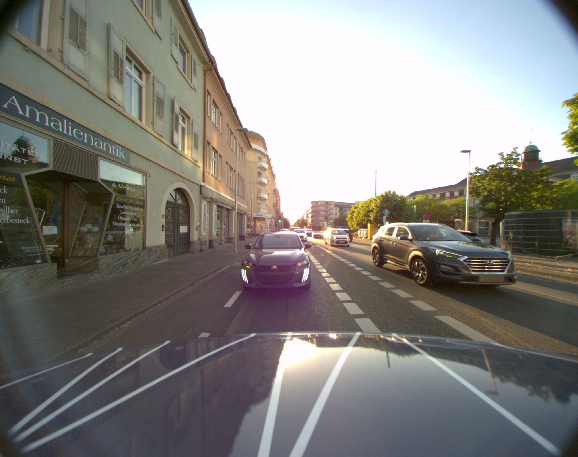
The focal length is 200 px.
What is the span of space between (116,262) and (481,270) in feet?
30.7

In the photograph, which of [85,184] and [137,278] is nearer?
[85,184]

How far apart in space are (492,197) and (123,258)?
85.4ft

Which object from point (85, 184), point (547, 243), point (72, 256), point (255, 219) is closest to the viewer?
point (85, 184)

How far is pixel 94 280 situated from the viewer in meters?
5.30

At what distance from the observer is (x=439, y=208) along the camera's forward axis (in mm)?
71040

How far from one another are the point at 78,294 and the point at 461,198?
102m

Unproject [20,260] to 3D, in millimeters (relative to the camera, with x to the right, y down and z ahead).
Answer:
(-6113, 677, 4609)

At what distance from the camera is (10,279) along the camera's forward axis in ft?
12.2

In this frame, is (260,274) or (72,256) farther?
(72,256)

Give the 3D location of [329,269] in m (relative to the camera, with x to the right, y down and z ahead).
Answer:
(1.58, 1.55, 8.14)

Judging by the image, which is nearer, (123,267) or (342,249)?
(123,267)

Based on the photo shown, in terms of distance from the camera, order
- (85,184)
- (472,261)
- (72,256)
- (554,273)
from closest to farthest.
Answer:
1. (472,261)
2. (85,184)
3. (72,256)
4. (554,273)

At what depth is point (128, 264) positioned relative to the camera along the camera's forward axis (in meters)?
6.44

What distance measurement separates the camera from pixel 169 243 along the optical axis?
29.5 feet

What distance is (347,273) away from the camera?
7314 mm

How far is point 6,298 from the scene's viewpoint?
3.65 meters

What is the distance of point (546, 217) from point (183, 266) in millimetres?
19609

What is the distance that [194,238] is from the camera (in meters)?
11.0

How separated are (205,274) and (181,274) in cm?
74

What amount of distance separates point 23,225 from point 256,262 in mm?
4667

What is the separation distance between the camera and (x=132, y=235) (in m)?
7.07

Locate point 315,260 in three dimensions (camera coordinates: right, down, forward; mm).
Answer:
(1308, 1515, 10408)
